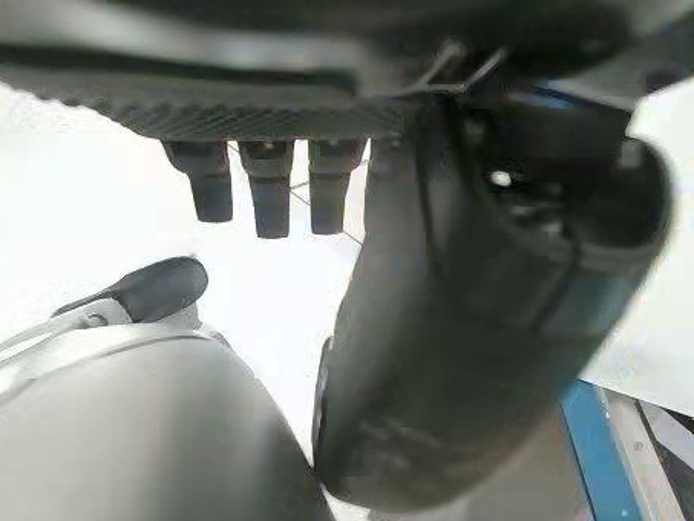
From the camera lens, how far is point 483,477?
8.4 centimetres

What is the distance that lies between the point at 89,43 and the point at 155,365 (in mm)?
72

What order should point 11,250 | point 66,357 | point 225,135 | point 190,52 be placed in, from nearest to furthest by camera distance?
point 190,52
point 225,135
point 66,357
point 11,250

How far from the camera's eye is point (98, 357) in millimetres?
110

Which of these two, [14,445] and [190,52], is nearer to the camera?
[190,52]

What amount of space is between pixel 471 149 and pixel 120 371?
87 millimetres

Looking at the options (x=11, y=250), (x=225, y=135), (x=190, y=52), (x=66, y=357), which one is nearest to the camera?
(x=190, y=52)

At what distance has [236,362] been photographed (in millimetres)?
123

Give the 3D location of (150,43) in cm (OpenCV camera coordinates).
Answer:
(-2.2, -2.5, 5.3)

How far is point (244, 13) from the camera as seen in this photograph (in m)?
0.050

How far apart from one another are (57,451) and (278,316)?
0.553 m

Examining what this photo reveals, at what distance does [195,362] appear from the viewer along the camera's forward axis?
10.7 cm

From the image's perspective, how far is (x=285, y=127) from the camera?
0.239 ft

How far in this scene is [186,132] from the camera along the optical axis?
0.078m

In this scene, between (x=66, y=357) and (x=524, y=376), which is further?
(x=66, y=357)

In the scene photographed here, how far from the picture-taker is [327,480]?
0.101 m

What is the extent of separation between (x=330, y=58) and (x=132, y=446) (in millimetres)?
72

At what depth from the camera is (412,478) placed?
8.0cm

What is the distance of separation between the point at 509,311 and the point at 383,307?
0.018 meters

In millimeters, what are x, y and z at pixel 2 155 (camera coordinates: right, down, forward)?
(-440, -133, 576)

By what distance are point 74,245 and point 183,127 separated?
618 mm

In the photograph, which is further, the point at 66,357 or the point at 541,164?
the point at 66,357

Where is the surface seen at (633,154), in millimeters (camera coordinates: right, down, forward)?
(37, -14, 63)
